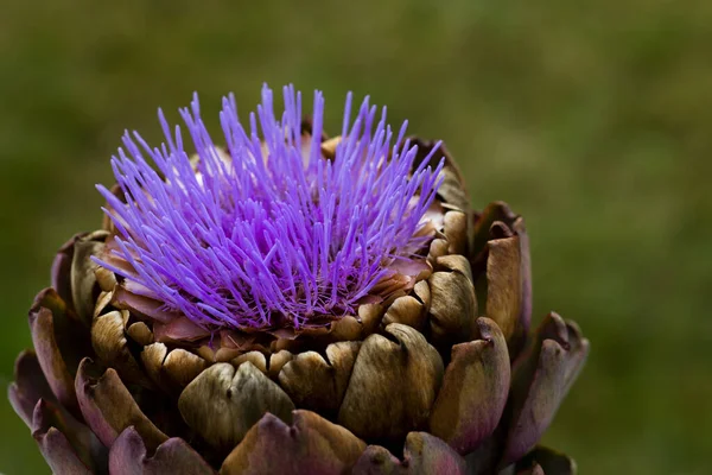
Seen from the camera, the purple floret lies at a depth of twelve inches.
